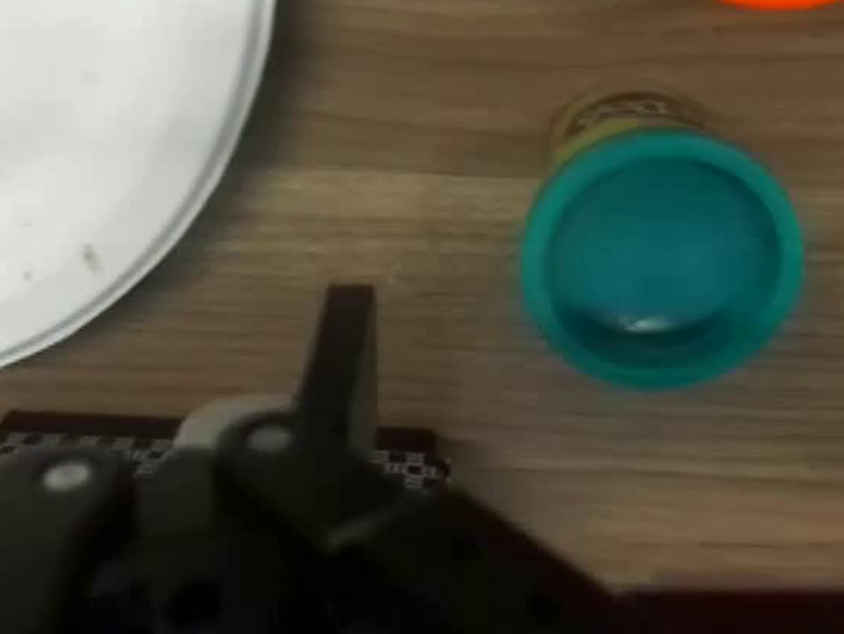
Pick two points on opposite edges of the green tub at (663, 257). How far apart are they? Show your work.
Actual size: about 5.1 cm
Opposite edges: (615, 384), (709, 132)
Size in pixels = sqrt((709 - 615)^2 + (384 - 132)^2) = 269 px
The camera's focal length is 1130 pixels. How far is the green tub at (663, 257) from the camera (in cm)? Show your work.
Distance from the camera = focal length * actual size / size in pixels = 1130 * 5.1 / 269 = 21.4 cm
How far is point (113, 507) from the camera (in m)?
0.104
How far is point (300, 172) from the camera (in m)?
0.258
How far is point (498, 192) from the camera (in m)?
0.259
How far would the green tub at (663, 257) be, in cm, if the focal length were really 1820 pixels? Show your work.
Distance from the camera = focal length * actual size / size in pixels = 1820 * 5.1 / 269 = 34.5 cm
